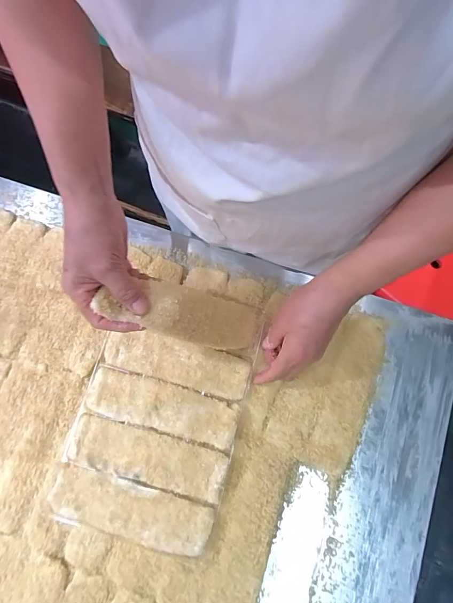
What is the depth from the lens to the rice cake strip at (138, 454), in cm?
44.6
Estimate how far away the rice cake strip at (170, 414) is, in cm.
46.0
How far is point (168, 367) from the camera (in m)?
0.466
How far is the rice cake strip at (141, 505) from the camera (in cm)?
43.0
